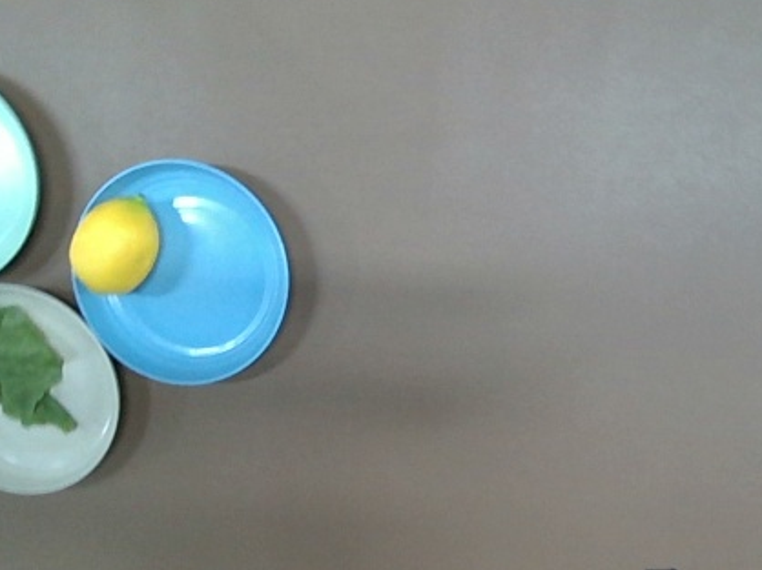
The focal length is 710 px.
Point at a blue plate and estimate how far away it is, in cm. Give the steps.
Location: (208, 312)
Opposite edges: (181, 161), (181, 383)
Span in the image = 383 - 161 = 222 px
Actual span ≈ 19.6 cm
Distance = focal length * actual span / span in the image = 710 * 19.6 / 222 = 62.7 cm
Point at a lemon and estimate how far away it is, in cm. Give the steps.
Location: (113, 244)
Opposite edges: (114, 199), (114, 292)
Span in the image = 292 - 199 = 93 px
Actual span ≈ 7.6 cm
Distance = focal length * actual span / span in the image = 710 * 7.6 / 93 = 58.0 cm
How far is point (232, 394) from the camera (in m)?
0.656
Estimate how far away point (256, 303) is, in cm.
62.7
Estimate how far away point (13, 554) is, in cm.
70.6
